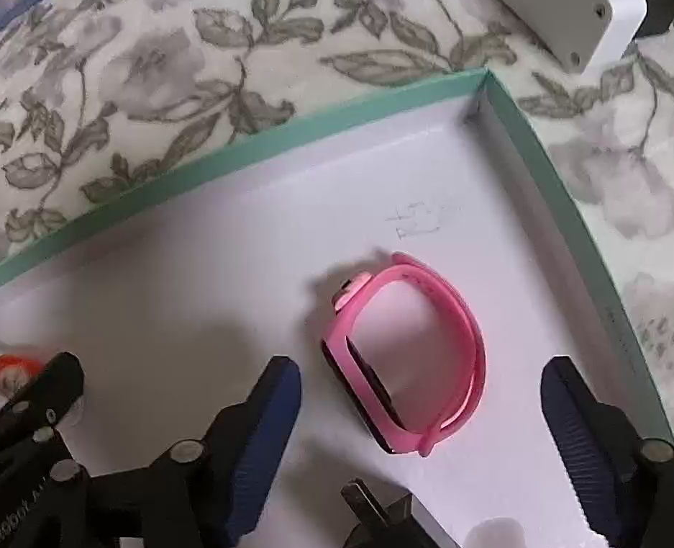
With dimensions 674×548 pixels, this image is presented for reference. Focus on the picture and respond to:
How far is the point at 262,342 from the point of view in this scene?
16.3cm

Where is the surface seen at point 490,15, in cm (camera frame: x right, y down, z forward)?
(7.5, -13.5, 19.2)

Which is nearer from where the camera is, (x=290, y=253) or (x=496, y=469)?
(x=496, y=469)

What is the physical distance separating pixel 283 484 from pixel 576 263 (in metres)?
0.132

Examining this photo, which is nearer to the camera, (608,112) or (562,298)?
(562,298)

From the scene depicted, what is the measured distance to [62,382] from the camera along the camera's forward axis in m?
0.145

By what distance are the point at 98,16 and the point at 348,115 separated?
0.749 feet

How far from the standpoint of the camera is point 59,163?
0.208 meters

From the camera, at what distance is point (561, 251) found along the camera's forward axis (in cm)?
14.5

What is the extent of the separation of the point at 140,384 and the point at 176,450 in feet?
0.321

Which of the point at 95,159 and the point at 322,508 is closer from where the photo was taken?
the point at 322,508

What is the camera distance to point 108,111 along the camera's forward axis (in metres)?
0.211

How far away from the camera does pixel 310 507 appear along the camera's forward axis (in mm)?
145

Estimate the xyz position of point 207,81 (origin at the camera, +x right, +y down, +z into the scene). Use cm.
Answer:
(-6.9, -9.6, 20.4)

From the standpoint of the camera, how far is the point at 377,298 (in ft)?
0.527

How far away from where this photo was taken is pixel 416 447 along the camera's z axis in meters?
0.129

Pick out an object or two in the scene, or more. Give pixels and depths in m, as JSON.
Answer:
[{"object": "tray", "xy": [513, 130], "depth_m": 0.150}]

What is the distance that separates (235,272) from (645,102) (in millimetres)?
208
